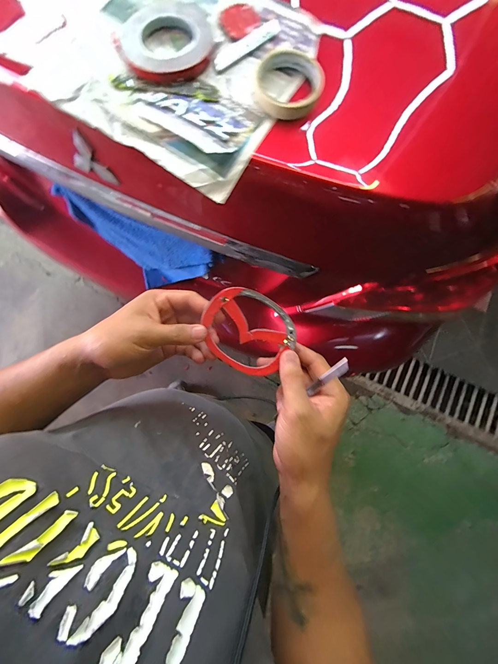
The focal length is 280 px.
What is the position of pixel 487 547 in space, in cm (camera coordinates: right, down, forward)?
(106.2, 96.1, 124.6)

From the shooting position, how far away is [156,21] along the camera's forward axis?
15.29 inches

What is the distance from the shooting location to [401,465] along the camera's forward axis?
1.331 meters

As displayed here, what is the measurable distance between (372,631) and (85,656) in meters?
1.628

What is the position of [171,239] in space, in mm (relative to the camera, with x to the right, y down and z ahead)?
(-178, -215, 646)

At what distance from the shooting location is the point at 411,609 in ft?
4.143

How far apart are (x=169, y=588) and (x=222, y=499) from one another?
11.7 cm

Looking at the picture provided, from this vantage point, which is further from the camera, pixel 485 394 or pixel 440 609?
pixel 485 394

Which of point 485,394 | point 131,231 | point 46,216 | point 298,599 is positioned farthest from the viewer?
point 485,394

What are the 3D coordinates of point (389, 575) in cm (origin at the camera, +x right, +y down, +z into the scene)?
(68.6, 118.9, 136.6)

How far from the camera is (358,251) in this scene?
0.645 m

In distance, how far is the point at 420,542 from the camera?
1.350 metres

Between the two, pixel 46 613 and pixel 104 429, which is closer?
pixel 46 613

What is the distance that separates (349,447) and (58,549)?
132.7 cm

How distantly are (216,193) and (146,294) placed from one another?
16.8cm

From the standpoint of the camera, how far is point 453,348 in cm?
149.6

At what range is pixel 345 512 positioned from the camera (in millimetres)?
1285

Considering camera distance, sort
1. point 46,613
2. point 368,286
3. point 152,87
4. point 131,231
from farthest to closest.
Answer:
point 131,231 > point 368,286 > point 152,87 > point 46,613

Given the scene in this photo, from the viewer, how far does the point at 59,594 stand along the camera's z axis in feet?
0.531

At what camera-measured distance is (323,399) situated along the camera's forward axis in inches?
11.02

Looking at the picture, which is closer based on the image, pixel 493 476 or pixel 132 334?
pixel 132 334

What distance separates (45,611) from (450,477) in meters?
1.795

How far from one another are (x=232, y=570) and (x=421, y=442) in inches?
57.82
